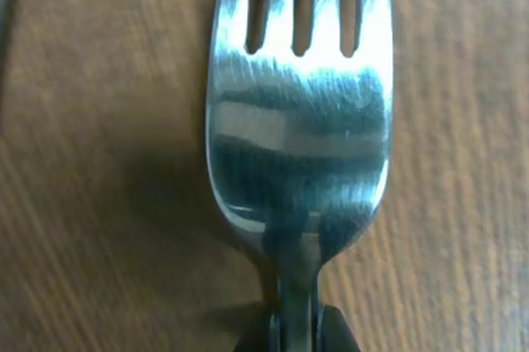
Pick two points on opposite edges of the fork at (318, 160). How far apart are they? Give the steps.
Actual size ≈ 3.1 cm
Endpoints: (208, 160), (388, 160)
Size in the image = 388 - 208 = 180 px
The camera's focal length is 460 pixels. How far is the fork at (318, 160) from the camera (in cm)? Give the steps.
Distance = focal length · actual size / size in the image = 460 · 3.1 / 180 = 7.9 cm
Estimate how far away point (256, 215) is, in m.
0.08
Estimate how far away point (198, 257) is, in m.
0.09
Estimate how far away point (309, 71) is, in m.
0.07
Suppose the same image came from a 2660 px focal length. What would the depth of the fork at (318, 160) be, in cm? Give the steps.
Distance = focal length · actual size / size in the image = 2660 · 3.1 / 180 = 45.8 cm
